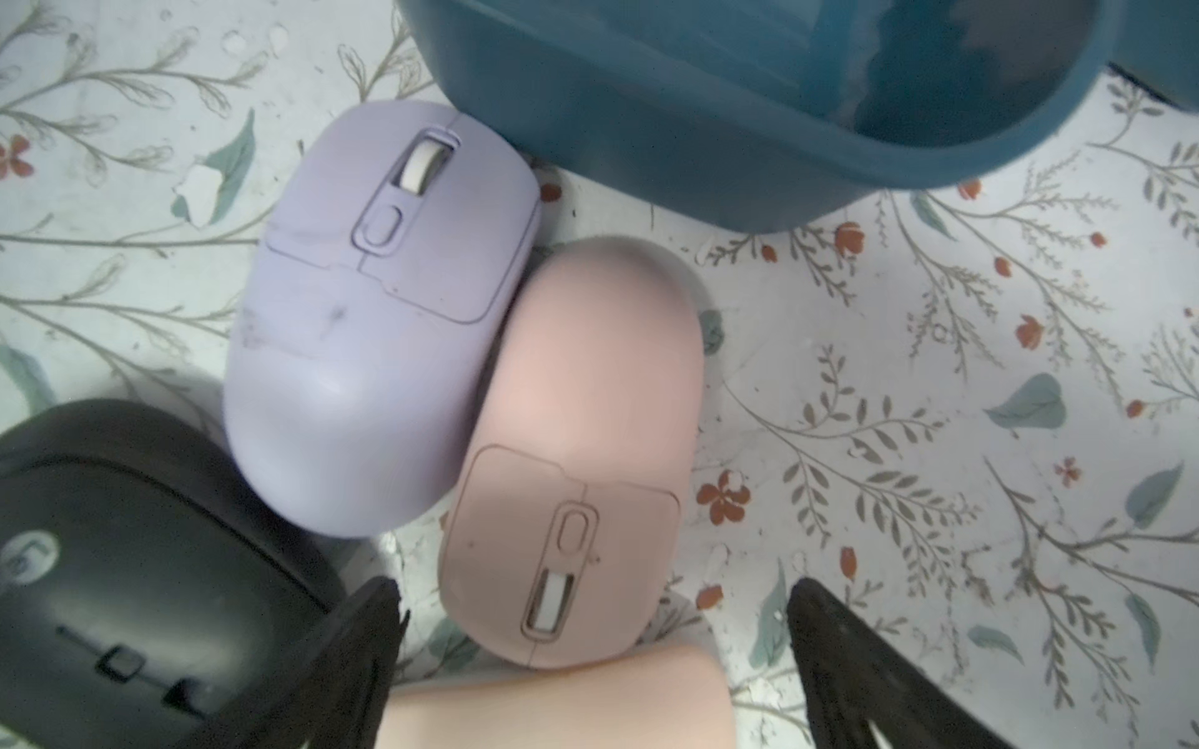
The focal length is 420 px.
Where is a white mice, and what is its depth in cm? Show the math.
Position in the image: (397, 238)
Edge pixels: (305, 527), (439, 105)
Apparent span = sqrt((439 - 305)^2 + (527 - 105)^2) = 443 px
Actual span: about 10.5 cm
Depth = focal length * actual span / apparent span = 420 * 10.5 / 443 = 10.0 cm
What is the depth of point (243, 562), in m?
0.097
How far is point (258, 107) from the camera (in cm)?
12.4
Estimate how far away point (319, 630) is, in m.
0.075
